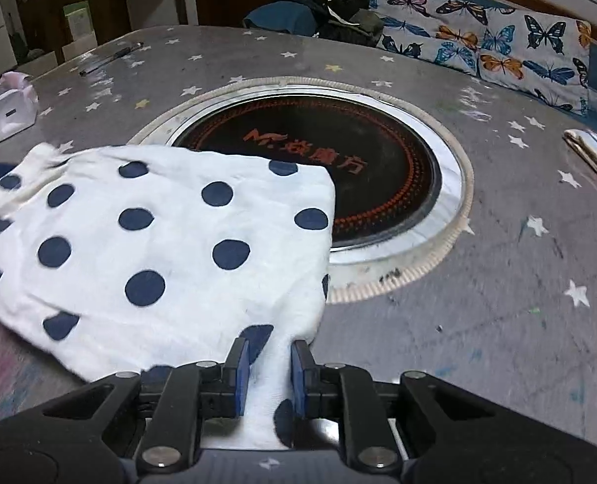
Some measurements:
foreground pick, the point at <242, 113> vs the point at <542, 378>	the point at <542, 378>
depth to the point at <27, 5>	2.723 metres
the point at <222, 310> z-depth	0.165 metres
